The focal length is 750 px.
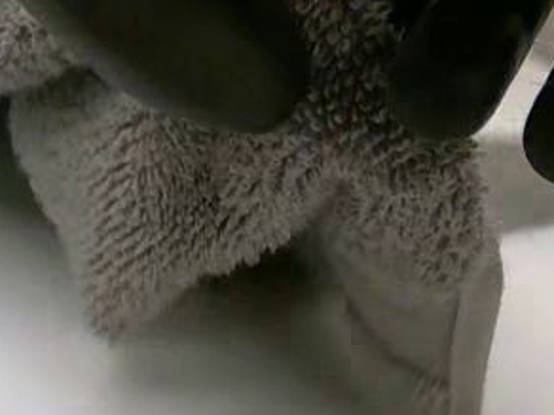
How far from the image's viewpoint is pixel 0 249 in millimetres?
352

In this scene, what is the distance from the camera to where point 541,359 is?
37.6cm

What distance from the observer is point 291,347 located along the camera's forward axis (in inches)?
13.63

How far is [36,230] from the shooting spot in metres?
0.36

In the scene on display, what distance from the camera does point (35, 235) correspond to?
0.36 meters
